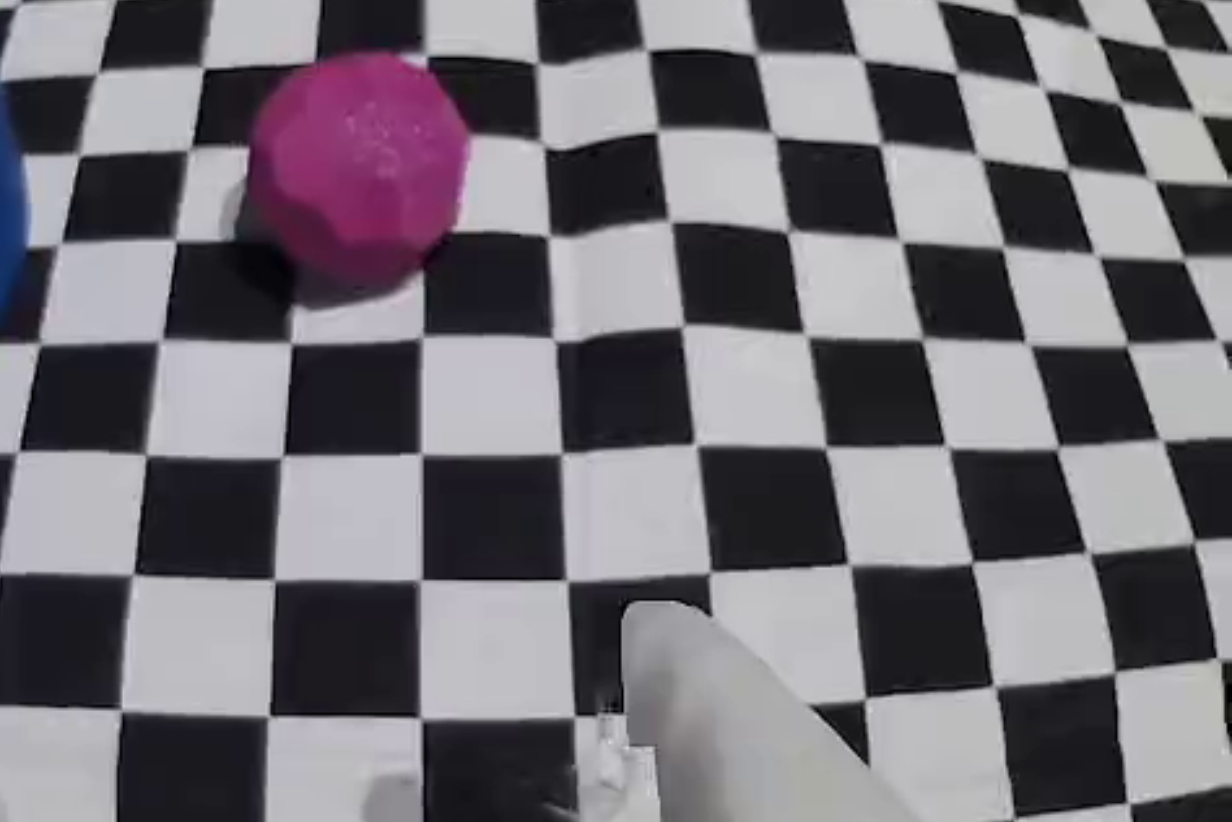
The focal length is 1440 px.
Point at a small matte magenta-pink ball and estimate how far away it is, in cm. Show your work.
Pixel: (357, 159)
Edge pixels: (358, 53), (358, 290)
Apparent size = 290 - 53 = 237 px
Real size ≈ 3.5 cm
Depth = focal length * real size / apparent size = 1440 * 3.5 / 237 = 21.3 cm
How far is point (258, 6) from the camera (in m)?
0.253
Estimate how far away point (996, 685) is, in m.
0.188
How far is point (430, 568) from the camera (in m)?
0.195
